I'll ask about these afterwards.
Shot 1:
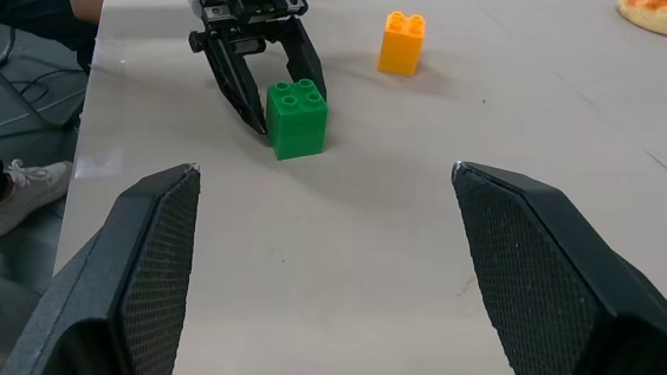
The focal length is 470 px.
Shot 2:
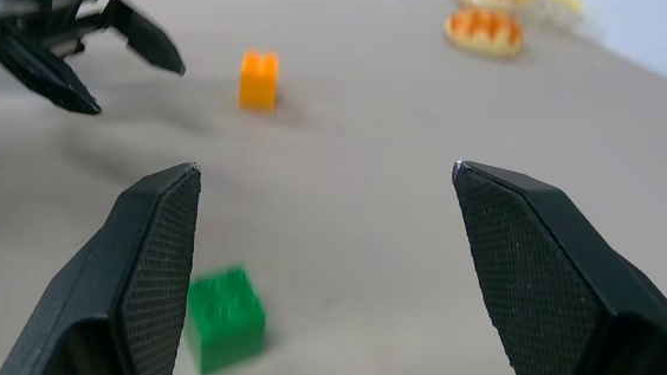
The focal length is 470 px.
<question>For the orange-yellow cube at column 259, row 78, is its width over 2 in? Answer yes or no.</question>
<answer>no</answer>
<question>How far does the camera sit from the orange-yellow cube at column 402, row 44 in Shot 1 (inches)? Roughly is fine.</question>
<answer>~14 in</answer>
